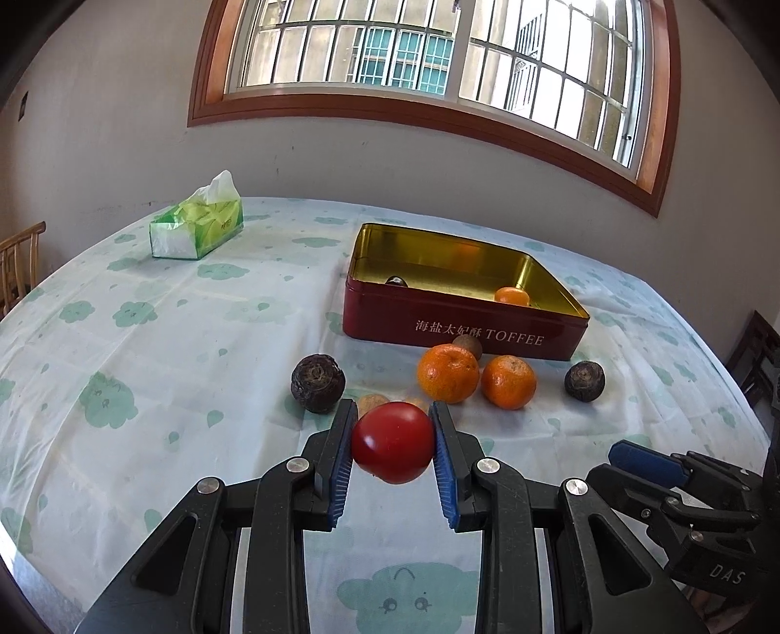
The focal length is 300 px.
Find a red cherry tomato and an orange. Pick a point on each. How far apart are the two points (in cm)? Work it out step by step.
Red cherry tomato: pixel (394, 441), depth: about 9.6 cm
Orange: pixel (448, 370), depth: about 18.9 cm
Difference in the image plane: about 3.7 cm
Depth difference = 18.9 - 9.6 = 9.3 cm
Straight-line distance = sqrt(difference in the image plane^2 + depth difference^2) = sqrt(3.7^2 + 9.3^2) = 10.0 cm
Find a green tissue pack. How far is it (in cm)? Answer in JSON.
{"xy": [204, 221], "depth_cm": 32.0}
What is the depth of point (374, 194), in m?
0.737
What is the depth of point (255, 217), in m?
0.498
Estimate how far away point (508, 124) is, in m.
0.601
